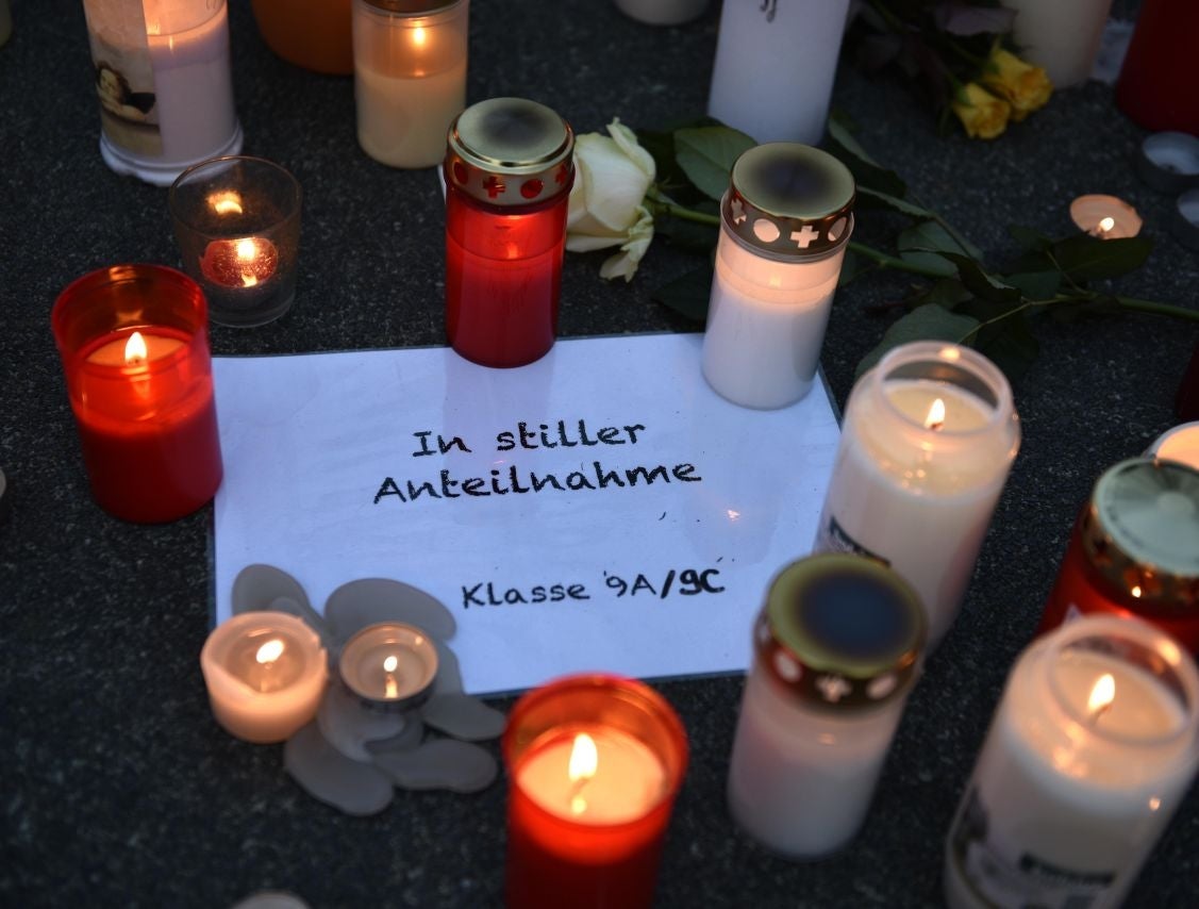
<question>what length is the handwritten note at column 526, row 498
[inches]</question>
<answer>About 11 inches</answer>
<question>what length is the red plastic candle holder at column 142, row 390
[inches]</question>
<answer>About 4 inches</answer>
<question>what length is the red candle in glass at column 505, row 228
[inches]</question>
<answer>About 5 inches</answer>
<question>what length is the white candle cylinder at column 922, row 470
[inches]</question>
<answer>About 5 inches</answer>
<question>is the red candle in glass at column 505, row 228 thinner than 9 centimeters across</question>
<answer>Yes</answer>
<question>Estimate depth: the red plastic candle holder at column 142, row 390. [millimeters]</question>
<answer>About 986 millimeters</answer>
